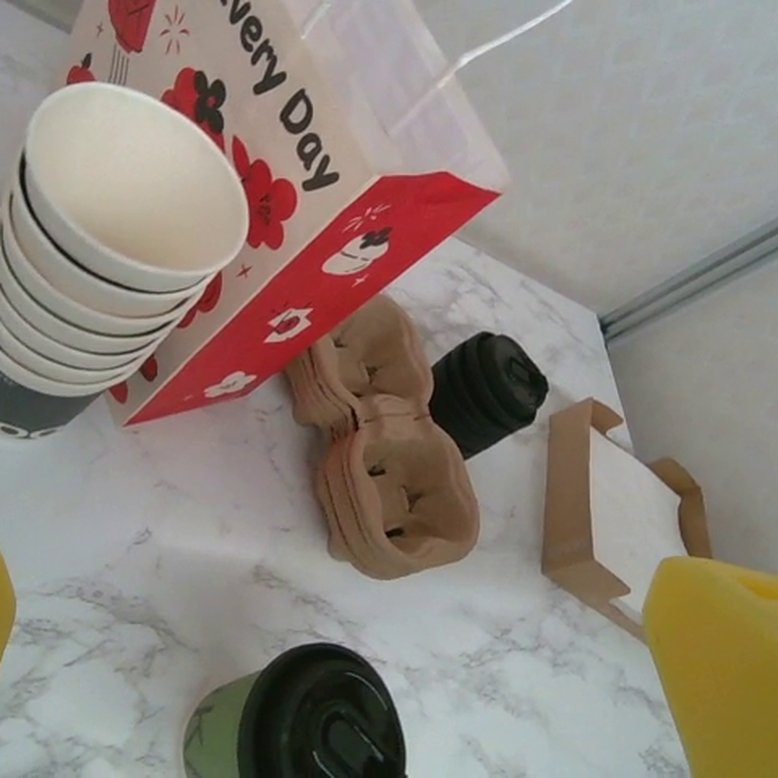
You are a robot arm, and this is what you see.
- After a 19 cm push forward along its pointing axis, is the end effector still shy of the lid near column 320, row 717?
- nope
- Compute the x-y correction (gripper frame, no approach) needed to point the gripper at the lid near column 320, row 717.
- left 0.5 cm / down 20.1 cm
- Work out how much the end effector should move sideways and vertically to point at the red-and-white paper bag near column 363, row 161.
- right 1.1 cm / up 2.8 cm
- How far is the red-and-white paper bag in front of your fingers, counting only the direction they point?
- 18.8 cm
